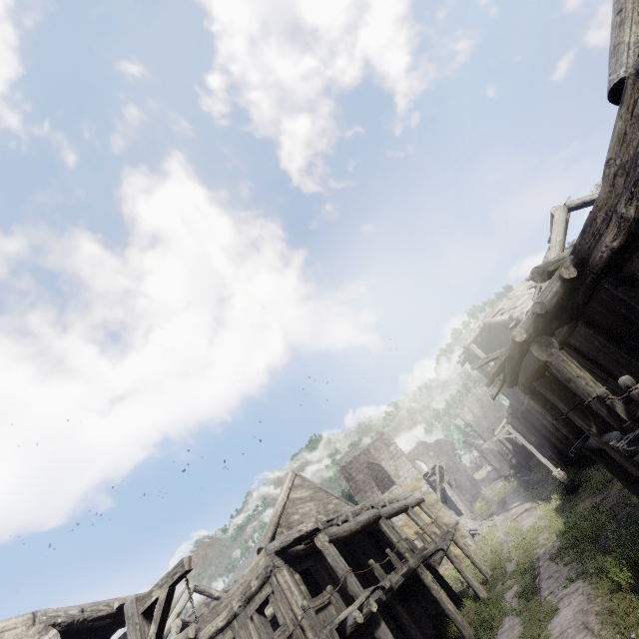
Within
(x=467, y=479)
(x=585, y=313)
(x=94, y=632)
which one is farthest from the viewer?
(x=467, y=479)

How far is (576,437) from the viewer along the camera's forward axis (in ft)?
32.4

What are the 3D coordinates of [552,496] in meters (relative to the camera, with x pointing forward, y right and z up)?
(20.45, 14.92, -11.35)

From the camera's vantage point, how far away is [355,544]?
573 inches

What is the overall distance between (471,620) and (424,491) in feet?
50.2

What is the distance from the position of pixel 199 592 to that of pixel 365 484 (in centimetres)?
1614

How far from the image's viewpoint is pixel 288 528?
13648 millimetres

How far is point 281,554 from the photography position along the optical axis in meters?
11.7

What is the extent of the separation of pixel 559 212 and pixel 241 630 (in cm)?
1973

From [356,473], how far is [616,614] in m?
26.3

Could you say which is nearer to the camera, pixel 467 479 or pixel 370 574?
pixel 370 574

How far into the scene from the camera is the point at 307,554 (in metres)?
12.7

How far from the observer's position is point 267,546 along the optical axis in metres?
11.8

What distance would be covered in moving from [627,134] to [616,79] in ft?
2.61

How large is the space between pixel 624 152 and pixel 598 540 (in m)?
12.3

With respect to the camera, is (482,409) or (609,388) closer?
(609,388)

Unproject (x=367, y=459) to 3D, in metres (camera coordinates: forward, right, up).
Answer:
(30.81, 4.67, -13.53)

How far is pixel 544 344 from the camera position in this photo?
7.31m

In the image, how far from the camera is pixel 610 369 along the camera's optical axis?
9930mm

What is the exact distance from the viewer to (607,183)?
537cm

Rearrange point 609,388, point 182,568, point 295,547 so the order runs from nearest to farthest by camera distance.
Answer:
1. point 182,568
2. point 609,388
3. point 295,547

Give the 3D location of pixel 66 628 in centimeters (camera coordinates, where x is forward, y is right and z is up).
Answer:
(627, -496, -606)
